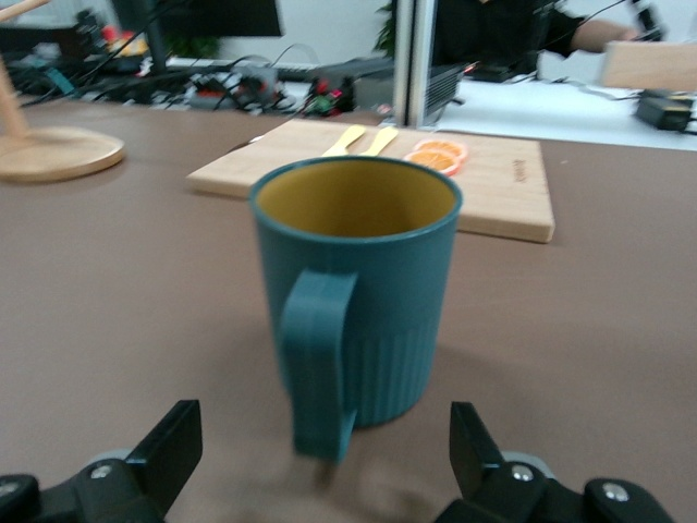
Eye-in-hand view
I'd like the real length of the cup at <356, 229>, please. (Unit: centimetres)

about 12.0 cm

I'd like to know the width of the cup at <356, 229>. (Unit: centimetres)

about 6.9 cm

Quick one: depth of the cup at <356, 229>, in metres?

about 0.209 m

